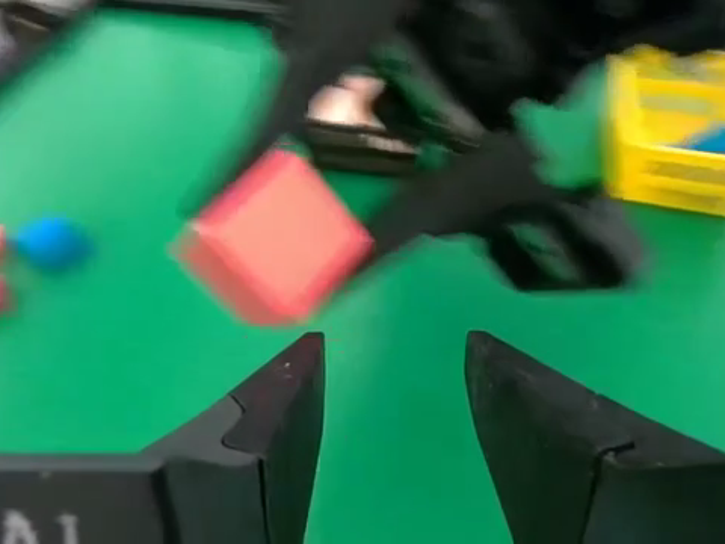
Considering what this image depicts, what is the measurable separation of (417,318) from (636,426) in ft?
0.769

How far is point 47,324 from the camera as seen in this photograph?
0.291 meters

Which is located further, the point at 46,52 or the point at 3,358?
the point at 46,52

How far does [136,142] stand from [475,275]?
0.299 metres

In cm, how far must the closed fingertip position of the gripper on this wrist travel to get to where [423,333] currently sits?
18.7

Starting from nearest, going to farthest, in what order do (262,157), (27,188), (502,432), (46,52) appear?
(502,432), (262,157), (27,188), (46,52)

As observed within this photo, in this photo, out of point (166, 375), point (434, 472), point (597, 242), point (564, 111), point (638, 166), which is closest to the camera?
point (597, 242)

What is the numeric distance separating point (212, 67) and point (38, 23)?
208mm

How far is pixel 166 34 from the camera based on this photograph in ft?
1.753

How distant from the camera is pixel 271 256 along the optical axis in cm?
10.8

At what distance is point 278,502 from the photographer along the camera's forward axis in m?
0.066

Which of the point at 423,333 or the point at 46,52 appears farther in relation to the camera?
the point at 46,52

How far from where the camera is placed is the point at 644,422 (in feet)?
0.220

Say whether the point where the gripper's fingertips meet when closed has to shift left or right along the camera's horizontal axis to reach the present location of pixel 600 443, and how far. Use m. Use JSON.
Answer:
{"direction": "right", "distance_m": 0.023}

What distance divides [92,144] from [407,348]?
318 millimetres

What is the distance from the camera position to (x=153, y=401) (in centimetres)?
26.1

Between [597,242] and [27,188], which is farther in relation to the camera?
[27,188]

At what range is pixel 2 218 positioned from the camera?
347 mm

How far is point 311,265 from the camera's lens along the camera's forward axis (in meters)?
0.113

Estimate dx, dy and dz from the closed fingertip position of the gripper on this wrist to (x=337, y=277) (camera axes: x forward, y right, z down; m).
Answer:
(0.009, -0.013, -0.019)

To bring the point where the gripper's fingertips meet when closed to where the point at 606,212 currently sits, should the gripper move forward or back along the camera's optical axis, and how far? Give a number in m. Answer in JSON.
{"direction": "forward", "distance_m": 0.037}

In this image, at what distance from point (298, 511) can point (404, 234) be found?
0.074 metres

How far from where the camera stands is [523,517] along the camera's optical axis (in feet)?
0.260

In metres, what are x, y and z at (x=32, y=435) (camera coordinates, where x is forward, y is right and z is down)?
(0.247, -0.172, 0.085)

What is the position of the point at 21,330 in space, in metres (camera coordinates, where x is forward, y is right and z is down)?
(0.288, -0.206, 0.035)

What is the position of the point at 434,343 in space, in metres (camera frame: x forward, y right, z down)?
(0.288, 0.042, 0.042)

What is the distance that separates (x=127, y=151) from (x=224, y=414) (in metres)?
0.394
